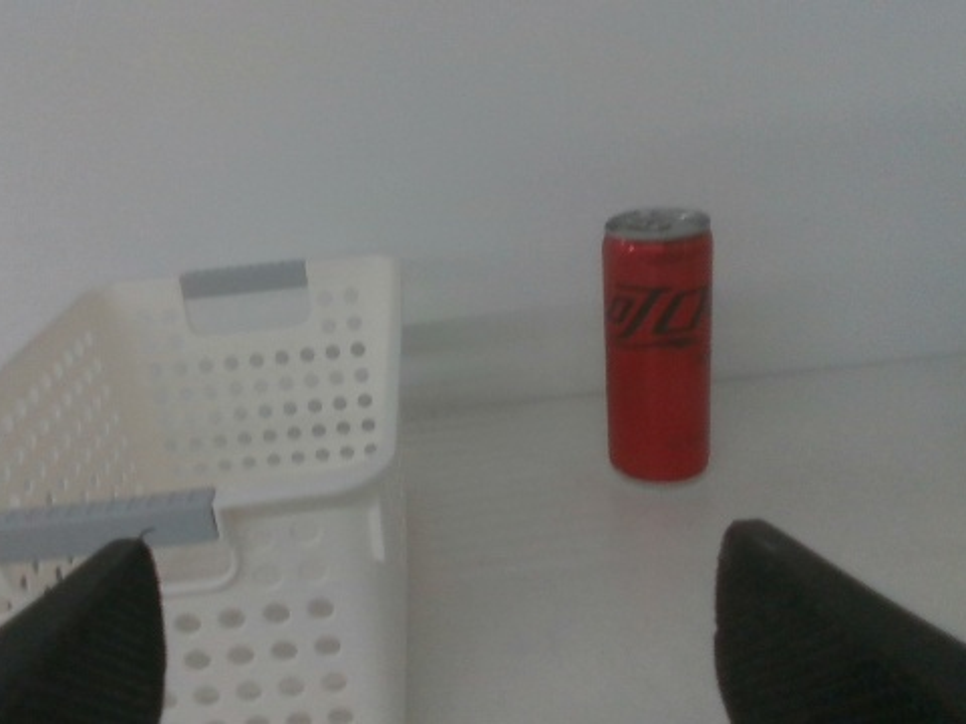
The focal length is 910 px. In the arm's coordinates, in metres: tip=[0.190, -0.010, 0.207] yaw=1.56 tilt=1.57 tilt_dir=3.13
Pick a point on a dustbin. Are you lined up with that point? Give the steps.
Dustbin: pixel (272, 405)
Where the gripper would land, going straight down: below the image
Offset right in the image ~ -0.098 m
Offset up in the image ~ 0.398 m
Image right, in the arm's axes = (cos(yaw), sin(yaw)) = (cos(1.56), sin(1.56)) = (0.011, 1.000)
Image up, in the arm's axes = (-sin(yaw), cos(yaw)) = (-1.000, 0.011)
Move = offset right * image right + offset up * image up = -0.098 * (0.011, 1.000) + 0.398 * (-1.000, 0.011) = (-0.399, -0.094) m
New position = tip + move = (0.190, -0.010) + (-0.399, -0.094) = (-0.209, -0.104) m
Length of the move = sqrt((-0.399)**2 + (-0.094)**2) = 0.410 m
Lined up (within 0.02 m)? 0.410 >= 0.02, so no
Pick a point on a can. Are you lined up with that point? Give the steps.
Can: pixel (657, 342)
Where the gripper would land, going straight down: below the image
Offset right in the image ~ 0.114 m
Offset up in the image ~ 0.334 m
Image right, in the arm's axes = (cos(yaw), sin(yaw)) = (cos(1.56), sin(1.56)) = (0.011, 1.000)
Image up, in the arm's axes = (-sin(yaw), cos(yaw)) = (-1.000, 0.011)
Move = offset right * image right + offset up * image up = 0.114 * (0.011, 1.000) + 0.334 * (-1.000, 0.011) = (-0.333, 0.118) m
New position = tip + move = (0.190, -0.010) + (-0.333, 0.118) = (-0.143, 0.108) m
Length of the move = sqrt((-0.333)**2 + 0.118**2) = 0.353 m
Lined up (within 0.02 m)? 0.353 >= 0.02, so no
